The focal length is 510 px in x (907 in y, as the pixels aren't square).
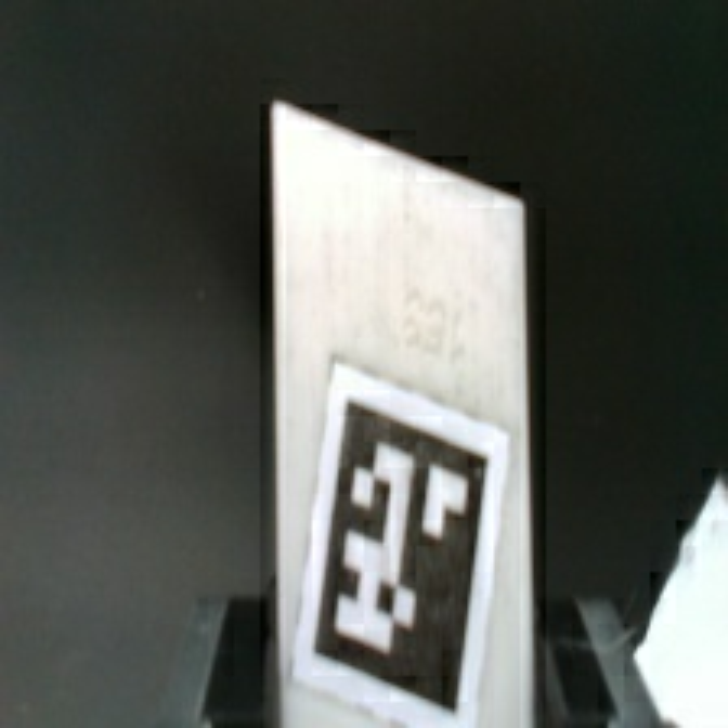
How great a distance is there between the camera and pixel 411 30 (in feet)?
0.342

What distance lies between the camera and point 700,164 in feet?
0.401

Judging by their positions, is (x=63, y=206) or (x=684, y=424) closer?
(x=63, y=206)

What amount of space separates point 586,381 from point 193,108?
0.097 meters

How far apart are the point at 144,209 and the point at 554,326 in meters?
0.092

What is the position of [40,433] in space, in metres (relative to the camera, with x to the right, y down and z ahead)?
(-0.067, 0.009, 0.105)

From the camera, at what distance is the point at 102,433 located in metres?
0.107

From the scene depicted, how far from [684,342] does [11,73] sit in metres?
0.152

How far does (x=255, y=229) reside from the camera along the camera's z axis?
10.6 centimetres

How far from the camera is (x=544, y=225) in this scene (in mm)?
118

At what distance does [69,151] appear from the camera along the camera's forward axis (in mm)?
97

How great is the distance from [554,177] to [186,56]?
0.259ft

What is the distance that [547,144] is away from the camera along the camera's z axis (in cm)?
11.4

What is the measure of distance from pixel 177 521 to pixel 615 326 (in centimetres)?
10.6

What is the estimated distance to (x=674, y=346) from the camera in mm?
130

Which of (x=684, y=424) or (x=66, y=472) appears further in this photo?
(x=684, y=424)

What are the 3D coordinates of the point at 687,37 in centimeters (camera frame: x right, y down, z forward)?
(7.2, -4.1, 11.6)

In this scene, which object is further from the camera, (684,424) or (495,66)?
(684,424)

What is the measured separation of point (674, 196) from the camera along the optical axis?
4.82 inches

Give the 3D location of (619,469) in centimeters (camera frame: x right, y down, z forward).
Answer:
(6.5, 1.6, 13.4)

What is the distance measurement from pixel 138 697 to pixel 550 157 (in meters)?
0.117
